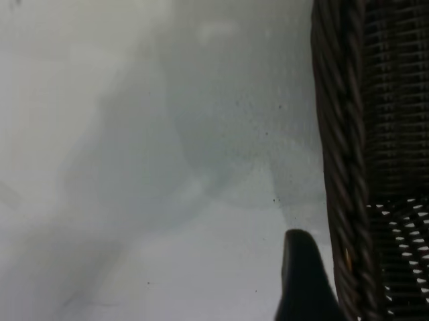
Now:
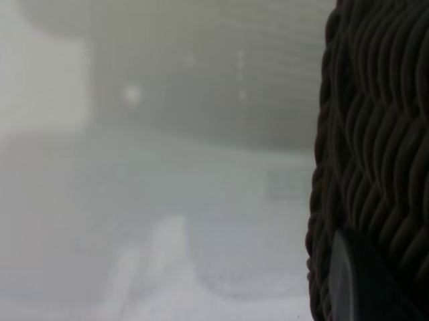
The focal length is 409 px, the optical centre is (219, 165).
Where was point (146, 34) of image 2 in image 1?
out of view
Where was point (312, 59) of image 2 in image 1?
out of view
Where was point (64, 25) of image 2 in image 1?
out of view
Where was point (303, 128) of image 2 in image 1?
out of view
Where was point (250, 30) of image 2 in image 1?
out of view
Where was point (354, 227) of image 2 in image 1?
on the gripper
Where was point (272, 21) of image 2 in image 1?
out of view
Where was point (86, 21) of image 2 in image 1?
out of view
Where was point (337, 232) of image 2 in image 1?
on the gripper
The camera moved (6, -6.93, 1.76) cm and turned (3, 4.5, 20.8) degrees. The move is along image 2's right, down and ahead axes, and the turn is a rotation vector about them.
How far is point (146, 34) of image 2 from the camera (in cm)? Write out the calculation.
Same point in image 1: out of view, so can't triangulate
Estimated depth ~ 22.0 cm
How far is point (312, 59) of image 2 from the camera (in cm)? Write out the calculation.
Same point in image 1: out of view, so can't triangulate
Estimated depth ~ 24.7 cm
